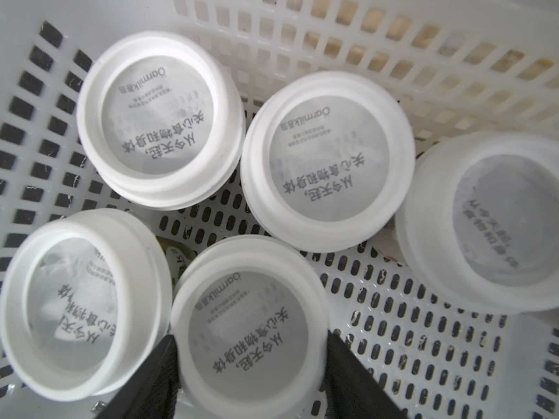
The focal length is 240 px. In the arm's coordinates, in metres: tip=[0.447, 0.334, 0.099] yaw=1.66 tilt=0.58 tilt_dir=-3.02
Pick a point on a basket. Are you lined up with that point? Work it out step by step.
Basket: at (398, 54)
Where the gripper would land: (252, 346)
Gap right in the image ≈ 0.062 m
Gap up in the image ≈ 0.116 m
Image right, in the arm's axes = (cos(yaw), sin(yaw)) = (cos(1.66), sin(1.66)) = (-0.089, 0.996)
Image up, in the arm's axes = (-sin(yaw), cos(yaw)) = (-0.996, -0.089)
Move = gap right × image right + gap up × image up = 0.062 × (-0.089, 0.996) + 0.116 × (-0.996, -0.089) = (-0.121, 0.051) m
New position = tip + move = (0.447, 0.334) + (-0.121, 0.051) = (0.326, 0.385) m
Distance to move = √((-0.121)² + 0.051²) = 0.131 m
Lined up (within 0.02 m)? 0.131 ≥ 0.02, so no
